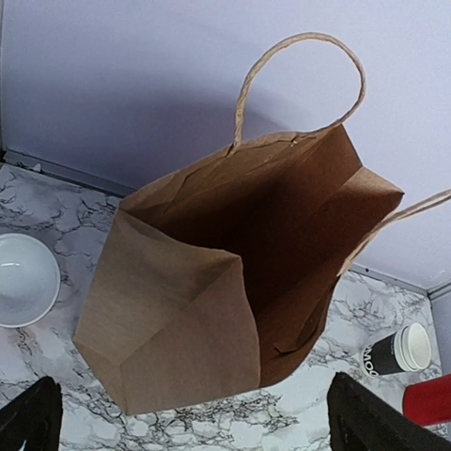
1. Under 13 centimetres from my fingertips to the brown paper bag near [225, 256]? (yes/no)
yes
